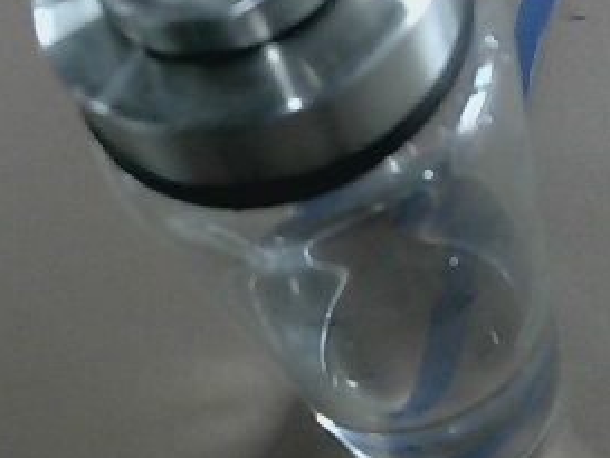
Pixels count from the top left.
Q1. How far is the point at 12,456 from where the picture was taken? I need it in m.
A1. 0.283 m

Q2. How far is the point at 287,14 from where the picture was taken? I need it in m.
A2. 0.108 m

Q3. How far is the point at 535,54 from where the picture was taken? I need it in m.
A3. 0.293 m

Q4. How far is the point at 492,220 from where the picture was taken? I need it in m.
A4. 0.152 m

Q5. How far is the point at 61,316 from where the picture was taken? I need it in m.
A5. 0.296 m

Q6. How far is the point at 349,284 from where the picture was taken? I need it in m.
A6. 0.140 m

